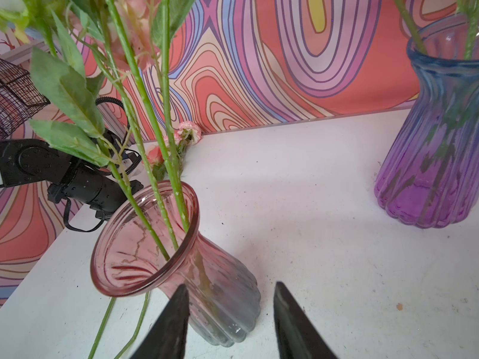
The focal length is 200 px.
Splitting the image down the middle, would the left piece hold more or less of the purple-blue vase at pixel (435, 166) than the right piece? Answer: Less.
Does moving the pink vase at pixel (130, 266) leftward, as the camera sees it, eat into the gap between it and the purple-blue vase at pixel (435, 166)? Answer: No.
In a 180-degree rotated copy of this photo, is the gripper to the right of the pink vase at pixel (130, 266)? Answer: No.
